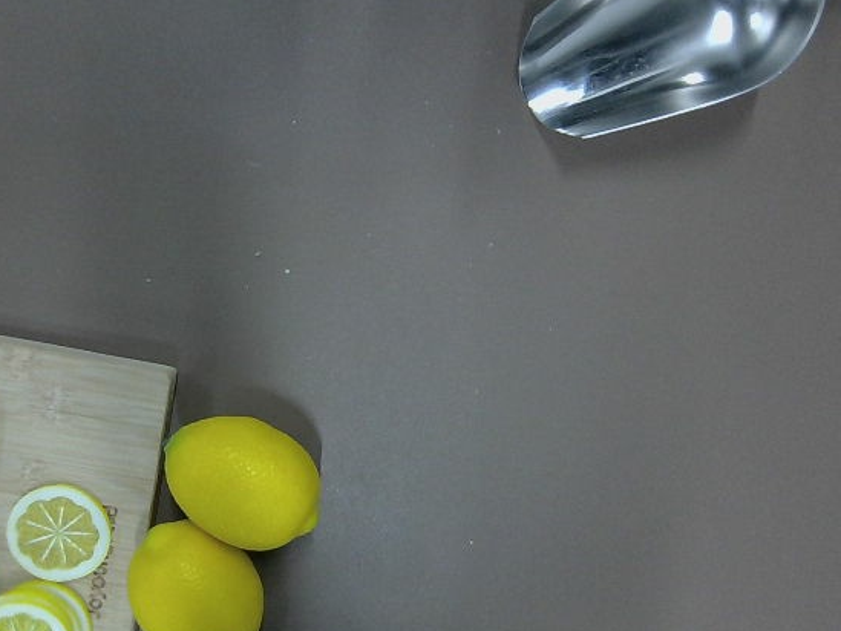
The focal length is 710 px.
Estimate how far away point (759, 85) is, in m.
0.36
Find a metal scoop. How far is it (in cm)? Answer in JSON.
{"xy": [645, 43], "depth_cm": 37.4}
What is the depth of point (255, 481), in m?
0.37
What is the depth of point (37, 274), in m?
0.41
